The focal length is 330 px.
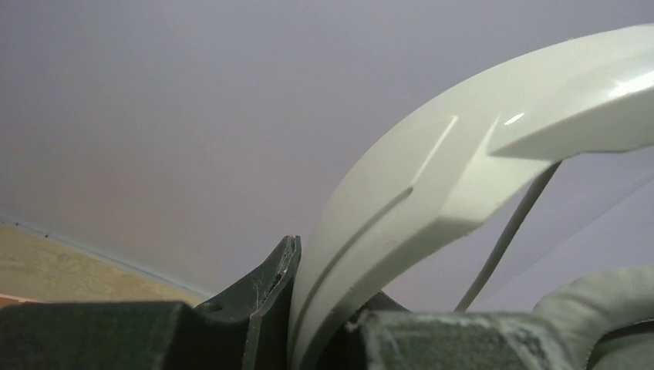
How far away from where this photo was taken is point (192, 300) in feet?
2.667

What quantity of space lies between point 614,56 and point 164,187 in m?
0.743

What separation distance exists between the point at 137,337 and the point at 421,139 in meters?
0.058

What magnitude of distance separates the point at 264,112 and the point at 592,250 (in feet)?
2.910

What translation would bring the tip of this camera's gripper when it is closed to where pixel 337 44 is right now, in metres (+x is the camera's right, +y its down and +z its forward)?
(0.017, -0.267, 0.408)

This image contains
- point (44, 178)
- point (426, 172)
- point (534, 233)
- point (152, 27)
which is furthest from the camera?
point (534, 233)

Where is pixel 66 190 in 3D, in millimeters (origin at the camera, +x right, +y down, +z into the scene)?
(-545, 5, 673)

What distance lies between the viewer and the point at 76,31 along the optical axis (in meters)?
0.521

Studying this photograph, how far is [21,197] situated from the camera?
67.5 cm

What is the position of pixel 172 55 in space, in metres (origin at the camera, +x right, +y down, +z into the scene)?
(-0.267, -0.221, 0.549)

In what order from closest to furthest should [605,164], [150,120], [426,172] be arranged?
[426,172]
[150,120]
[605,164]

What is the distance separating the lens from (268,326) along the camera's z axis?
0.225ft

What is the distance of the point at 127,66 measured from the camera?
0.554 m

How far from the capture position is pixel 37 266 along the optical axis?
656 millimetres

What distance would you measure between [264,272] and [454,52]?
23.31 inches

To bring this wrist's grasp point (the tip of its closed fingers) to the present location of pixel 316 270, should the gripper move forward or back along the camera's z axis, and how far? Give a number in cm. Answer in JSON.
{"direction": "back", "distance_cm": 7.5}

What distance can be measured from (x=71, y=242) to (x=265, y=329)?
87.8cm

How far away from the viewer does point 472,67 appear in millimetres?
591

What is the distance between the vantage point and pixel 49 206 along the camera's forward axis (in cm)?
68.9

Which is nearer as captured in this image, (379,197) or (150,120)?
(379,197)

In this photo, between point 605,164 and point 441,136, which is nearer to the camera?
point 441,136

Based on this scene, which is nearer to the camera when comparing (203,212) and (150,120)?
(150,120)

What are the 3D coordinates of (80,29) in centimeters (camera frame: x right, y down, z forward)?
(-39.9, -25.1, 51.9)

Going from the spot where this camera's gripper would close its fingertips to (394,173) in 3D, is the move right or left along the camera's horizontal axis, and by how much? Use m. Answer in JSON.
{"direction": "right", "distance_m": 0.021}

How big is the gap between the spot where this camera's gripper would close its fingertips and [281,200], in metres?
0.580

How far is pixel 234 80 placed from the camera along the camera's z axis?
1.896 feet

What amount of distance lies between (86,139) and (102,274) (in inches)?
11.97
